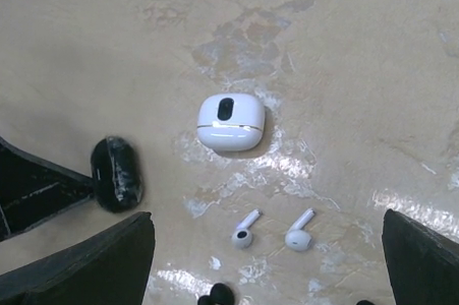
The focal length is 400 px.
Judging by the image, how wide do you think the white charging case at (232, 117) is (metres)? 0.052 metres.
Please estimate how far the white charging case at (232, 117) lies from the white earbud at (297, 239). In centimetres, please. 10.2 centimetres.
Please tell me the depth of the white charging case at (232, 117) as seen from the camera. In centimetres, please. 30.0 centimetres.
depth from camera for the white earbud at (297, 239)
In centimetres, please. 27.6 centimetres.
